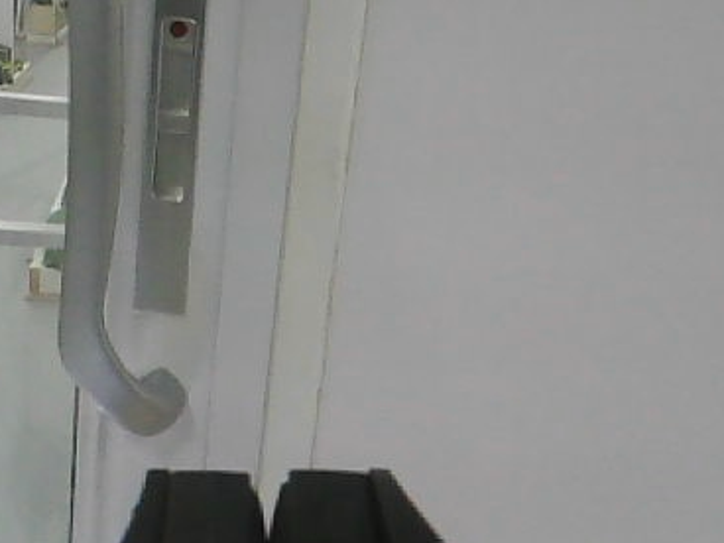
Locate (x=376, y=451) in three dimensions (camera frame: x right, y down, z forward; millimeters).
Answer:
(8, 110, 594)

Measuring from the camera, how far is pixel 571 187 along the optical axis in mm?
568

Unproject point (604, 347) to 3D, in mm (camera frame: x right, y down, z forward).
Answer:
(145, 46, 605)

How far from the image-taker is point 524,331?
0.590 meters

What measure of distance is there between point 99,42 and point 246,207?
0.127m

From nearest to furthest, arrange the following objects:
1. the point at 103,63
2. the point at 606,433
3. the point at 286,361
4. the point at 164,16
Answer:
the point at 103,63 → the point at 164,16 → the point at 286,361 → the point at 606,433

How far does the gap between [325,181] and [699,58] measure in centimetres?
21.6

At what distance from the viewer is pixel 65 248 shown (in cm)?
46.0

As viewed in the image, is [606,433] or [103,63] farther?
[606,433]

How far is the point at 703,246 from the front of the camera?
59.6 centimetres

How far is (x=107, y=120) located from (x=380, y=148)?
0.157m

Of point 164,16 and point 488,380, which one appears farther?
point 488,380

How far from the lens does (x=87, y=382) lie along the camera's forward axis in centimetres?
48.1

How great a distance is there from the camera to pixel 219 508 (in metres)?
0.105

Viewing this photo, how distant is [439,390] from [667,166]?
183mm

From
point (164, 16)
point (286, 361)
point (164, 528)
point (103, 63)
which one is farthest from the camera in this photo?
point (286, 361)

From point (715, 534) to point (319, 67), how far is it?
40.3cm

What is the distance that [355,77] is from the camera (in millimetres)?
517

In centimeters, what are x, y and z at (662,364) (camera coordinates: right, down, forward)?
(18.1, 5.7, 61.6)

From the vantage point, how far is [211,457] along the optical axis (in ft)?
1.846

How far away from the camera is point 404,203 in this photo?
549mm

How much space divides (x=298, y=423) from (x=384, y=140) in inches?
6.85

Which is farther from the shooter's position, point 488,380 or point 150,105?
point 488,380
